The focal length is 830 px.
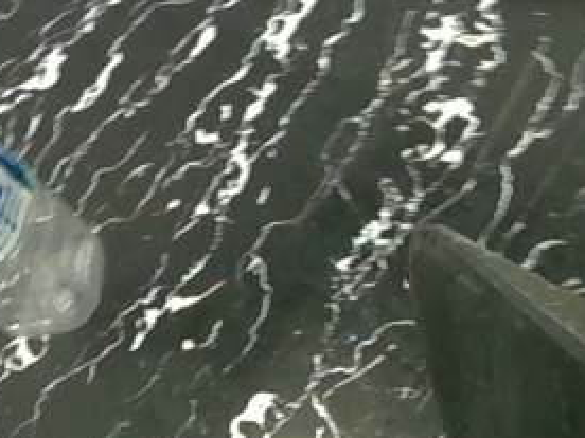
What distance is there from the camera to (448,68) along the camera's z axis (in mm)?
481

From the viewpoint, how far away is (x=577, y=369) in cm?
9.3

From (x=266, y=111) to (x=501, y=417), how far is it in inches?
16.24

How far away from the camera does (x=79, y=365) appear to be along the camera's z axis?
487 millimetres

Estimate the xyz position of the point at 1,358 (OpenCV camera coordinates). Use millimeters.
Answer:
(-182, 88, 509)

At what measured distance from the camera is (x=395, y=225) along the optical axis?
1.490 ft

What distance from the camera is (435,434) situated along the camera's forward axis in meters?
0.405

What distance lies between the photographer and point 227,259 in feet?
1.579

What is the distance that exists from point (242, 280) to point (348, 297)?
0.205 feet

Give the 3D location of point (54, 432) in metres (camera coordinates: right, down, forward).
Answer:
(-0.137, 0.123, 0.474)

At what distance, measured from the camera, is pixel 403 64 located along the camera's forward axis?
49.2 cm

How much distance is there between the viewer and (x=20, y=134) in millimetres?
583

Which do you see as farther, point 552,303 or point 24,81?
point 24,81

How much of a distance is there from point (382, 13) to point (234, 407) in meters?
0.250

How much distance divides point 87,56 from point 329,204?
0.235 metres

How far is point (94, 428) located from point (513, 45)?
31.7 centimetres

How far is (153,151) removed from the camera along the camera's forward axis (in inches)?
20.96

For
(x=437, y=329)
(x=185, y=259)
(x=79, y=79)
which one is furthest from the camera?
(x=79, y=79)

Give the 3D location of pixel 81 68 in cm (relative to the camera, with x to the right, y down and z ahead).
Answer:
(-15.4, -11.0, 58.8)

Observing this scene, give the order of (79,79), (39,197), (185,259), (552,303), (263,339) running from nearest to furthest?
1. (552,303)
2. (39,197)
3. (263,339)
4. (185,259)
5. (79,79)

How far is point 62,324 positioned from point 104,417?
57mm

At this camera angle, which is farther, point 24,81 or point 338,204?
point 24,81
